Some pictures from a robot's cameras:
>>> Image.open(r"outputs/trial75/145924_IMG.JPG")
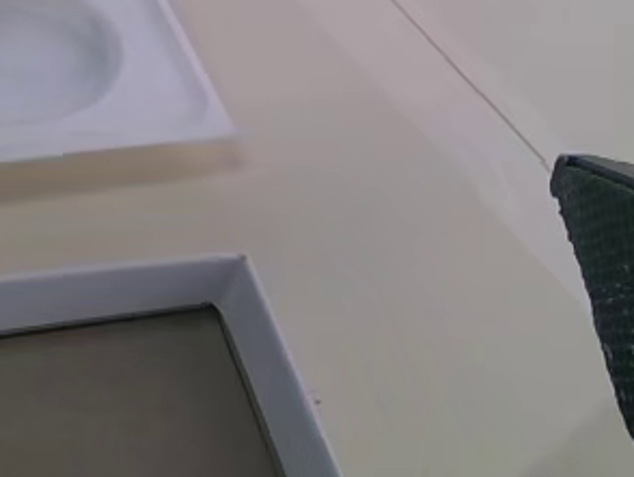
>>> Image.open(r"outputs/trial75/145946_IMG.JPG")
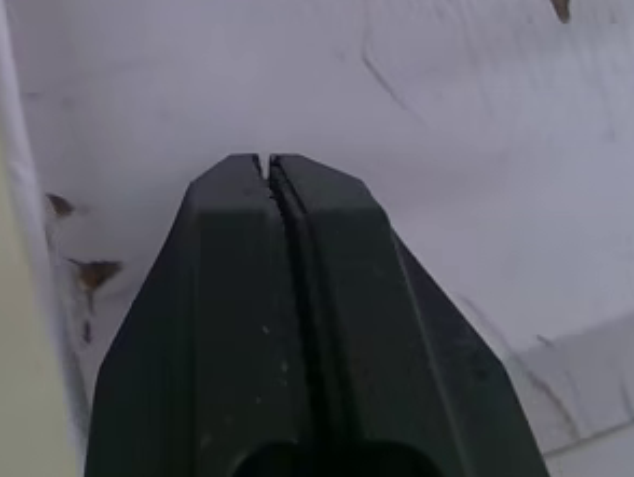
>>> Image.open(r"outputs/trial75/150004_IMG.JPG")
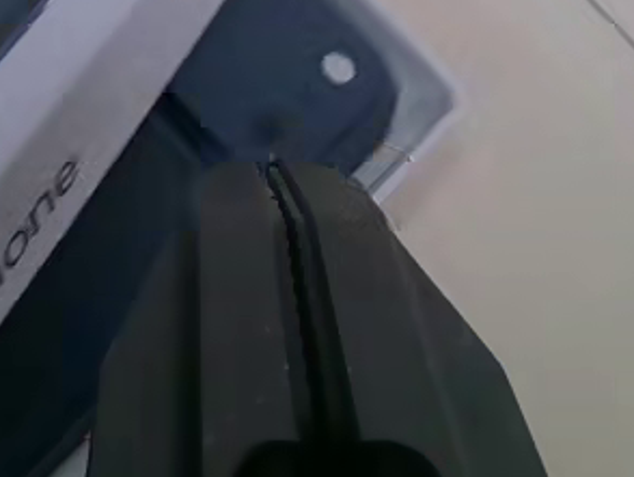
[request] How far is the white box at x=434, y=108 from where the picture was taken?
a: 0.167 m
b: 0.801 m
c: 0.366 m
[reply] a
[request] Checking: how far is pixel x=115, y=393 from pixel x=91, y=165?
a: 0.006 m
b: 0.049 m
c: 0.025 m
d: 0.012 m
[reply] b
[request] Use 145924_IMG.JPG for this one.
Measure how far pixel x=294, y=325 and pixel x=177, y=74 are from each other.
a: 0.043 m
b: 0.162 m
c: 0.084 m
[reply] c
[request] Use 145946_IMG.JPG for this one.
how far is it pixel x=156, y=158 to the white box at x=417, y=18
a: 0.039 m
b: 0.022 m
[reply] a
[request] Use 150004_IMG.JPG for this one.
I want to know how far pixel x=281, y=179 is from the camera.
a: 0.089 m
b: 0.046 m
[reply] a
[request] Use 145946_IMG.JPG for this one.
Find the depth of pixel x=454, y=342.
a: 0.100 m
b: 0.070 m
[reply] b
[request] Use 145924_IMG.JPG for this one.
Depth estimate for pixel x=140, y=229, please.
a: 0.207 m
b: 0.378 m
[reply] a
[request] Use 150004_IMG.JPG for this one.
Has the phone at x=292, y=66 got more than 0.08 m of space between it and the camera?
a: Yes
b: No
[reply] a
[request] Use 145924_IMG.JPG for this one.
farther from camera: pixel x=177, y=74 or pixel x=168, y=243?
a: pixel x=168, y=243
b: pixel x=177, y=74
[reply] b
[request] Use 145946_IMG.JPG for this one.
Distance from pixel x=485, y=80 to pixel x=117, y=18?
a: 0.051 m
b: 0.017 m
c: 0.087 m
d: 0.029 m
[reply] a
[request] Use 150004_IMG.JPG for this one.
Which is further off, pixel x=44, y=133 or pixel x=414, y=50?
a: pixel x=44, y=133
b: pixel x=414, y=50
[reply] b
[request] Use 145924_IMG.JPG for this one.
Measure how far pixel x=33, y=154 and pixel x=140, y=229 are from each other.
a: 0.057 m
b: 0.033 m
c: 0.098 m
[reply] b
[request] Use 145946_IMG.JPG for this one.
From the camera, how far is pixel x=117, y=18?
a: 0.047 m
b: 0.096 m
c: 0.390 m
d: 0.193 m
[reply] b
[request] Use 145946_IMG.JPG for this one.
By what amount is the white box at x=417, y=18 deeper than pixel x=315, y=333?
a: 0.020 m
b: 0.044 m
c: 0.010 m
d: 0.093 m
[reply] b
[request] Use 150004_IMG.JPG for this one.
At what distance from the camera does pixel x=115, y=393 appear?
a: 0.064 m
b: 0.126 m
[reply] a
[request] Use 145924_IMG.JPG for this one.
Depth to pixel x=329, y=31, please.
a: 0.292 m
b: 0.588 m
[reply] a
